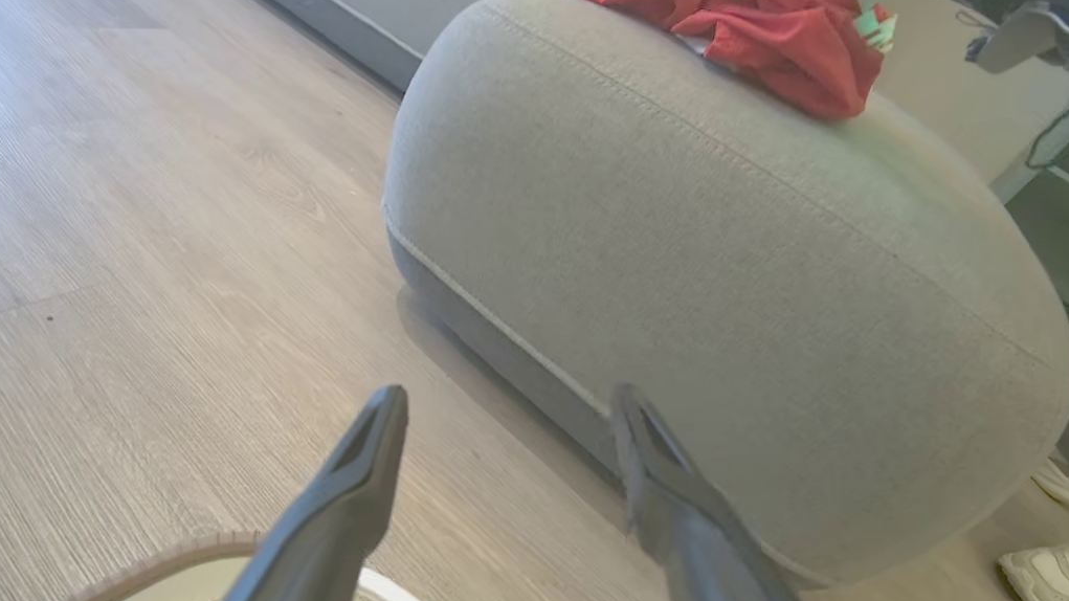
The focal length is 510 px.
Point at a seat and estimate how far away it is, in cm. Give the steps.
Location: (693, 292)
Opposite edges: (413, 80), (1038, 460)
Apparent size = √((1038 - 413)² + (460 - 80)²) = 731 px
True size ≈ 54.3 cm
Distance = focal length × true size / apparent size = 510 × 54.3 / 731 = 37.9 cm
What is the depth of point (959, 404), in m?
0.31
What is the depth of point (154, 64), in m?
0.82
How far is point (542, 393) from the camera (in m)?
0.51
